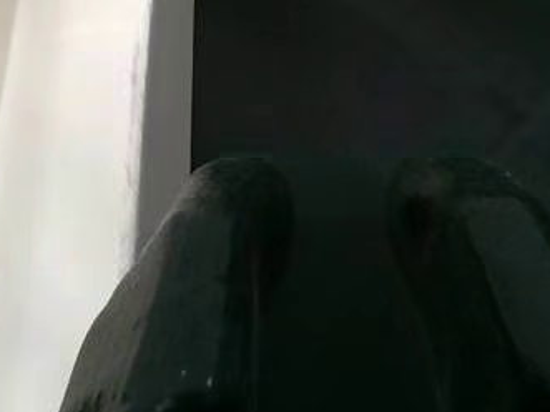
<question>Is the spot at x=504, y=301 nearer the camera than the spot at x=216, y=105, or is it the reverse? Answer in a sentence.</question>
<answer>The closer one is the spot at x=504, y=301.</answer>
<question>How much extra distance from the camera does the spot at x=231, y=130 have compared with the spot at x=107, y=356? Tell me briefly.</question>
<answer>Approximately 7.8 cm.</answer>
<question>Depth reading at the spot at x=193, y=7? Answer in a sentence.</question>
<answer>That's 15.2 cm.</answer>
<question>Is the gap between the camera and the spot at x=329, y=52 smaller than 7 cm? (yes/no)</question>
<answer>no</answer>
